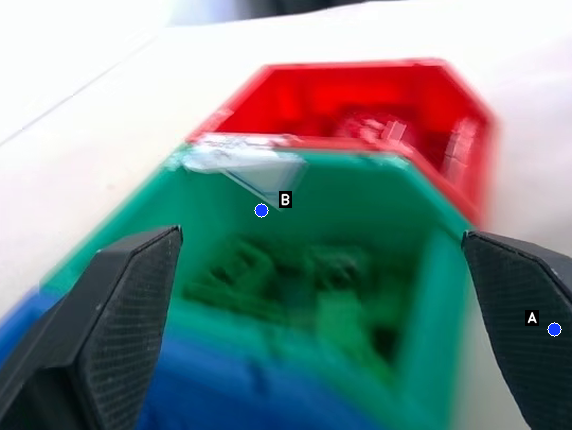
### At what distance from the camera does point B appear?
About 0.241 m

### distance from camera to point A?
About 0.068 m

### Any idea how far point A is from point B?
About 0.184 m

